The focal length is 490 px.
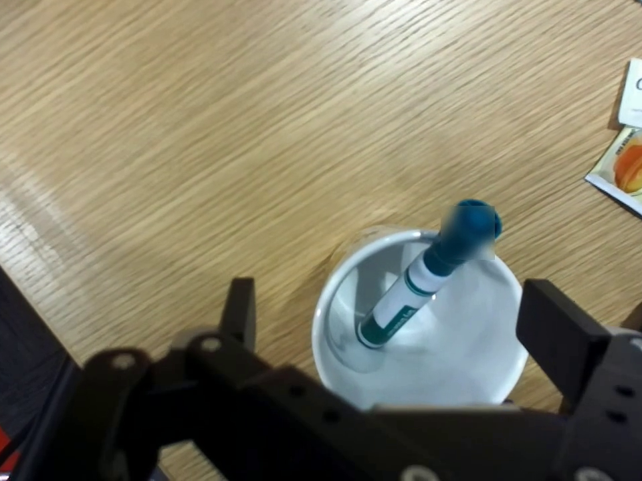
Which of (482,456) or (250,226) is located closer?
(482,456)

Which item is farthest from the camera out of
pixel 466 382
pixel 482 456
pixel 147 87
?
pixel 147 87

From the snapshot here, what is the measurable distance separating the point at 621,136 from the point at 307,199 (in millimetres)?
183

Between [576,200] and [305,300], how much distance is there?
0.172 m

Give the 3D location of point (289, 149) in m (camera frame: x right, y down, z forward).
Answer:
(-0.019, -0.053, 0.285)

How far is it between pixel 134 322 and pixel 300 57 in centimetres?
18.6

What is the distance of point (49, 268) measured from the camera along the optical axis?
288 mm

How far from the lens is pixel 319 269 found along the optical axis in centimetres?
29.7

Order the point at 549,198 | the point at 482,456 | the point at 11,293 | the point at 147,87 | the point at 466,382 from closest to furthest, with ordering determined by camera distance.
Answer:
1. the point at 482,456
2. the point at 466,382
3. the point at 147,87
4. the point at 549,198
5. the point at 11,293

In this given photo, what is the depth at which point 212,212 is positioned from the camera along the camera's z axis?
28.8cm

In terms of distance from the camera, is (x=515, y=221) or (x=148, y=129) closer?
(x=148, y=129)

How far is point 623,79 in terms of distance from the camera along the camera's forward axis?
291 millimetres

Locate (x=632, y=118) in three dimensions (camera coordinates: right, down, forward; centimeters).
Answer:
(17.6, -6.9, 28.9)

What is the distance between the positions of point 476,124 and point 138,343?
0.241 m

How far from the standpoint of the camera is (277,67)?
10.90 inches

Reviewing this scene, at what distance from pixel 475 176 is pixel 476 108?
0.128 feet

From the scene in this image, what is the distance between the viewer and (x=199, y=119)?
0.279m

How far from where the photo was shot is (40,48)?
10.52 inches

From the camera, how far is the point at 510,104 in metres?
0.288

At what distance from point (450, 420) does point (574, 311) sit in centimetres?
6.3

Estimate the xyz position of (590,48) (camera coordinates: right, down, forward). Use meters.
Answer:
(0.151, -0.108, 0.286)

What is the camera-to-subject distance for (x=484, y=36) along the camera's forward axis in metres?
0.281
